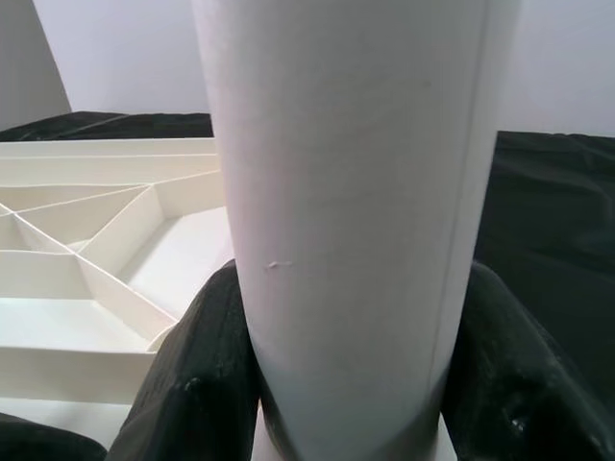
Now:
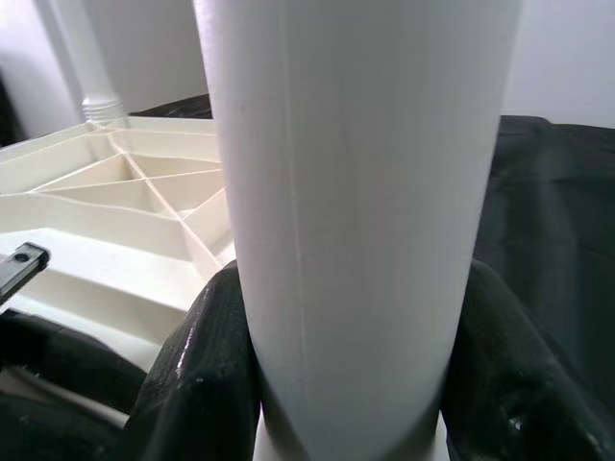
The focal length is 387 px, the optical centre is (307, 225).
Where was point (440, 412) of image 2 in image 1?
on the gripper
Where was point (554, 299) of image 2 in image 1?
hidden
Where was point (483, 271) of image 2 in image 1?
on the gripper
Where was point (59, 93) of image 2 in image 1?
out of view
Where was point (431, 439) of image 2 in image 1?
on the gripper
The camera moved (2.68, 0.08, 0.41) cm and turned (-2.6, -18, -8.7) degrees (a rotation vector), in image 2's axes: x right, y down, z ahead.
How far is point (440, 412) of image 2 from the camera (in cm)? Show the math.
Match in image 1: it moves with the camera, so can't triangulate
Depth ≈ 6.7 cm
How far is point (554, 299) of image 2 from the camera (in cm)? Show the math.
Match in image 1: hidden, so can't triangulate
Depth ≈ 24.4 cm
